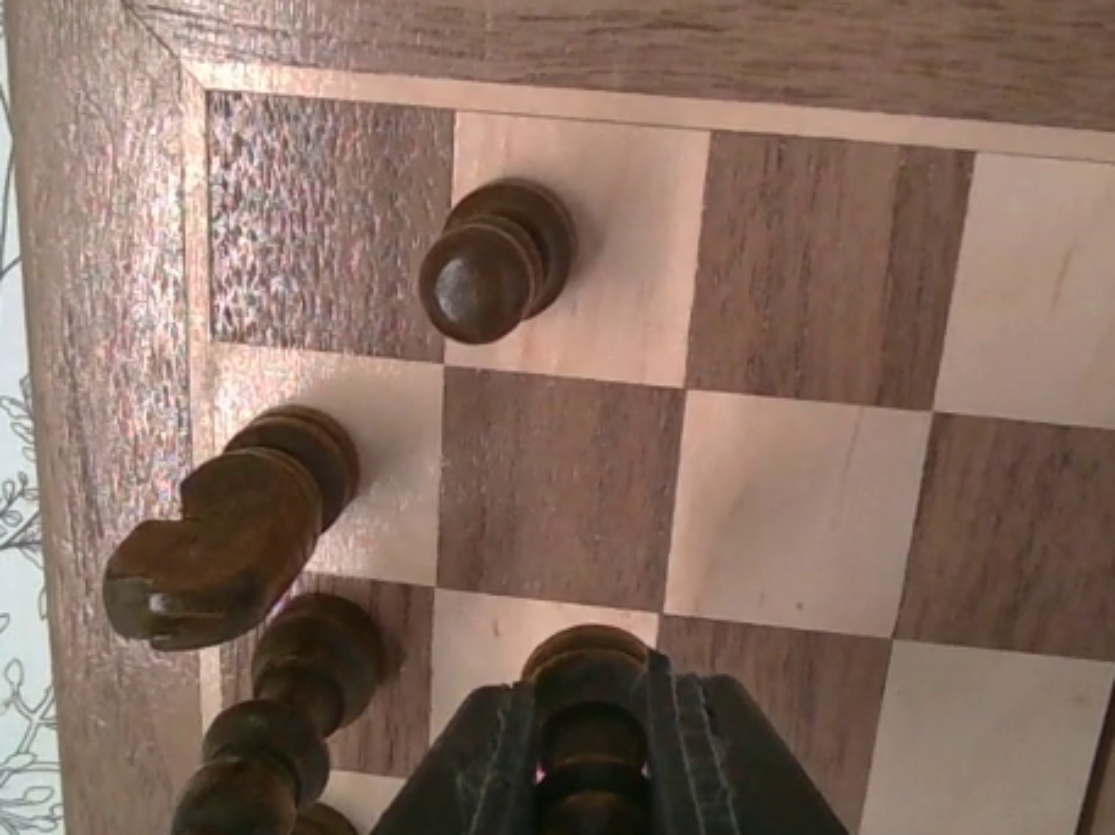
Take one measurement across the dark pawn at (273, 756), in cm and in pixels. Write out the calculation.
Actual span ≈ 1.4 cm
Edge pixels: (213, 724), (323, 783)
Span in pixels = √((323 - 213)² + (783 - 724)²) = 125 px
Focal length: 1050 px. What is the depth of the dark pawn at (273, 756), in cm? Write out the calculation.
Depth = focal length · actual span / span in pixels = 1050 · 1.4 / 125 = 11.8 cm
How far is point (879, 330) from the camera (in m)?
0.123
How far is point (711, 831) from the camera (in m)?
0.063
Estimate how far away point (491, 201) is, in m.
0.114
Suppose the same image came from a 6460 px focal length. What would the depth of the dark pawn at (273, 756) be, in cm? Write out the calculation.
Depth = focal length · actual span / span in pixels = 6460 · 1.4 / 125 = 72.4 cm
